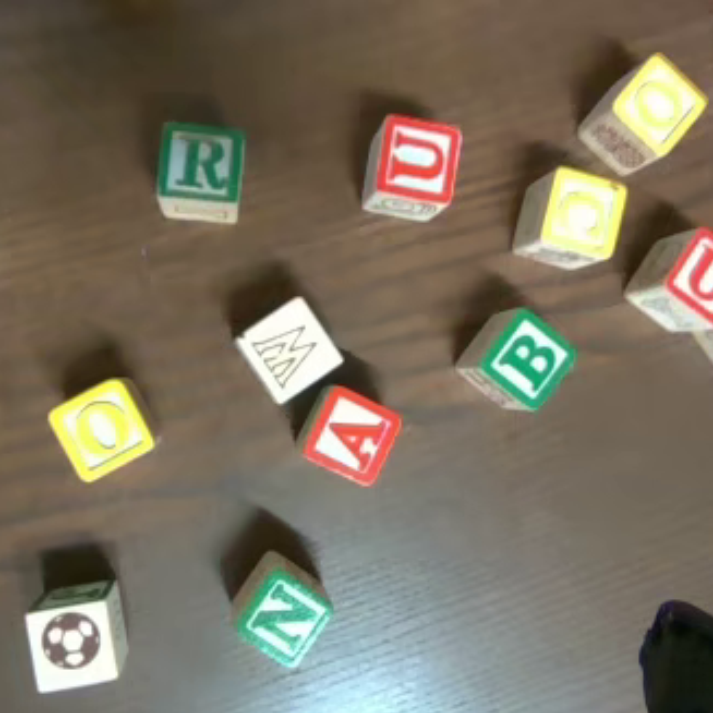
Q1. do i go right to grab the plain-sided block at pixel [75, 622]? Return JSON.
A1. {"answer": false}

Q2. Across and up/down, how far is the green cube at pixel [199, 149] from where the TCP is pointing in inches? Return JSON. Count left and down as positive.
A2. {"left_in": 1.4, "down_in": -1.5}

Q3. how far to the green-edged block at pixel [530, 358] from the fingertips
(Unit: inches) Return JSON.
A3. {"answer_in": 8.1}

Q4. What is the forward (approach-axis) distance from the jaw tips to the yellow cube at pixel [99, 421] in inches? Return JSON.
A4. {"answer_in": 6.2}

